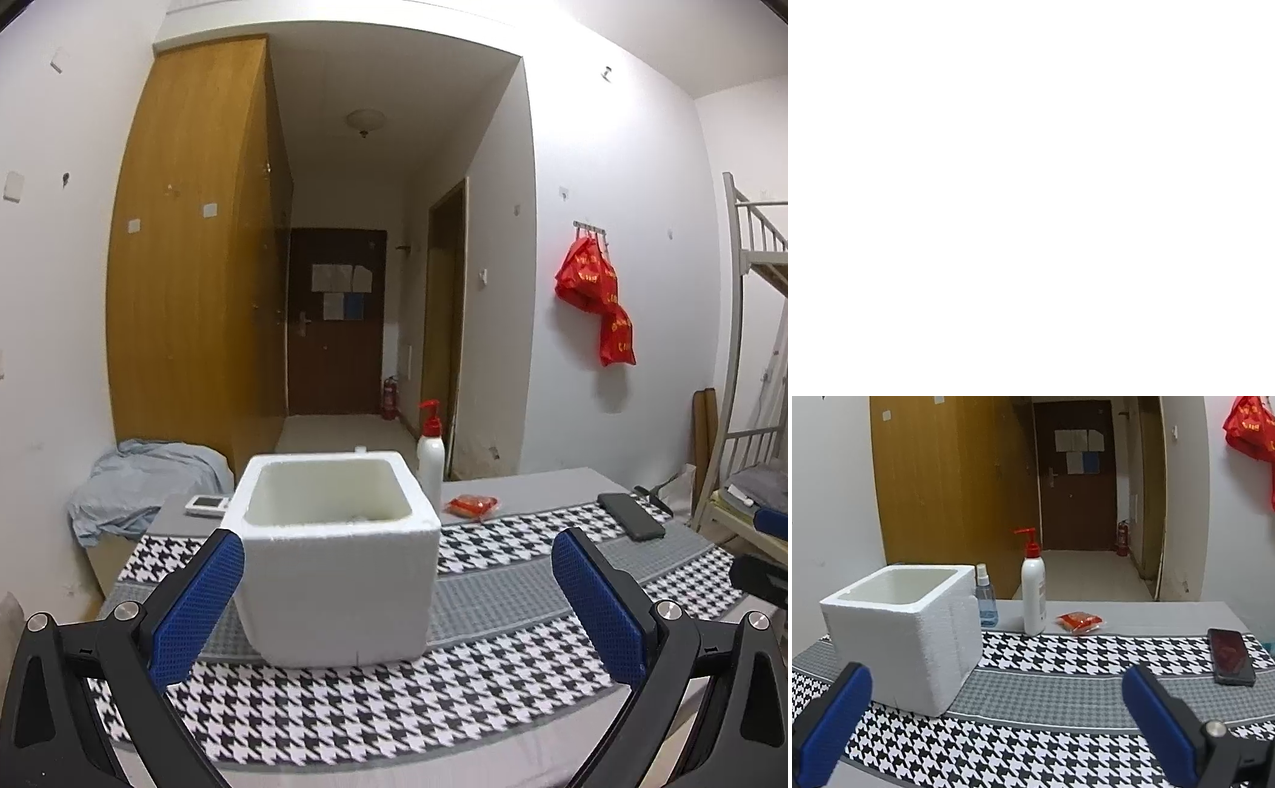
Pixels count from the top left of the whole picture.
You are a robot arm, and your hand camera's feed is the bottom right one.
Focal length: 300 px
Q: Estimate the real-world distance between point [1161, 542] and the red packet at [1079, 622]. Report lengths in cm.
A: Somewhere around 254.1 cm.
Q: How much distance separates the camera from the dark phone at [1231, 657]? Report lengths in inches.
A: The depth is 16.8 in.
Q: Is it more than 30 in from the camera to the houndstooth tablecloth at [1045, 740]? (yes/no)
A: no
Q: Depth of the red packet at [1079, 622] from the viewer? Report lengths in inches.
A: It's about 22.5 in away.
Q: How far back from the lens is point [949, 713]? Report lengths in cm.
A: Roughly 37.6 cm from the viewpoint.
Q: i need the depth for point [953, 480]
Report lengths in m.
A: Roughly 1.496 m from the viewpoint.
